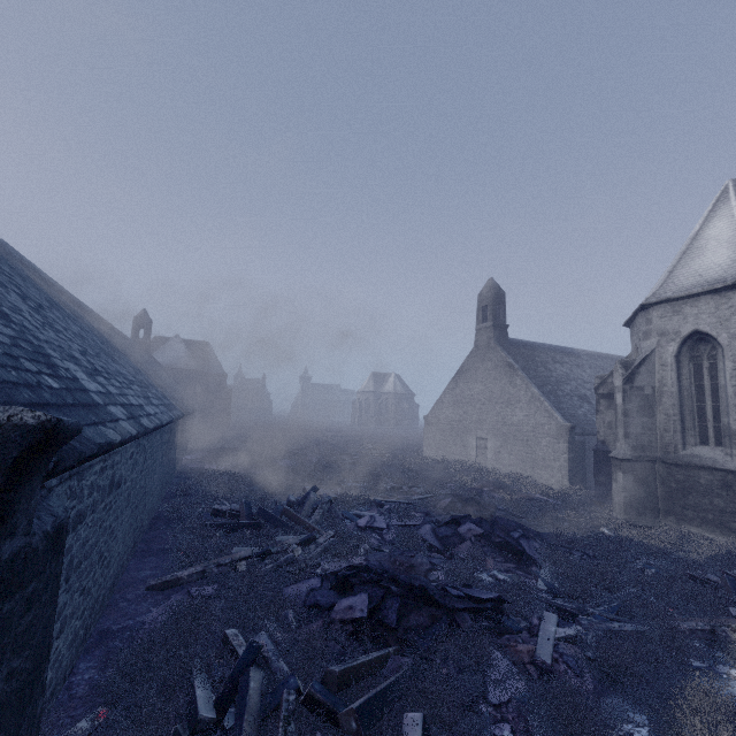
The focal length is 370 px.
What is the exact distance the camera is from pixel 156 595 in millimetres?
6535

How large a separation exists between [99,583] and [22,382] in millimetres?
3524

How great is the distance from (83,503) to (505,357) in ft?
73.9

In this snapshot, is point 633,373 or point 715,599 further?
point 633,373

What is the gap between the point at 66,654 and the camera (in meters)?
4.34

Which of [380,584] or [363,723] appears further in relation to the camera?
[380,584]

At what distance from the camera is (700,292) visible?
1127 centimetres

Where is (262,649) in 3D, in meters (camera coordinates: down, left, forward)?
(3.51, 1.31, 4.59)

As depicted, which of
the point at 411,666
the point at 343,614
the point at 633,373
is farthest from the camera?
the point at 633,373

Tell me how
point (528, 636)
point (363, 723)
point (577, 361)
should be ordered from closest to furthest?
point (363, 723) < point (528, 636) < point (577, 361)

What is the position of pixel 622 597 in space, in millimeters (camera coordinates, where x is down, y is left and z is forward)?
(3948, -4383, 6332)

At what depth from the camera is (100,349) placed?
36.3 ft

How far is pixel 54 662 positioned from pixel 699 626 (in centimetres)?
875

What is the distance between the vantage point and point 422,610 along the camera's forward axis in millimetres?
5484

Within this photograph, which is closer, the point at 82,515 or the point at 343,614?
the point at 82,515

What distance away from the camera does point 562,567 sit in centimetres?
764

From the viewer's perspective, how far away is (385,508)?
499 inches

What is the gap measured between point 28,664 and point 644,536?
12.9m

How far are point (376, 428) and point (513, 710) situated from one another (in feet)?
240

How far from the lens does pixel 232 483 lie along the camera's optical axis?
48.7 feet

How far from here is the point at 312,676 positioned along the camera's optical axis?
4332mm

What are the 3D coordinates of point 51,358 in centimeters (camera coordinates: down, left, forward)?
(-15, 481, 559)

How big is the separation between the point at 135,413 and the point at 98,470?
9.28ft
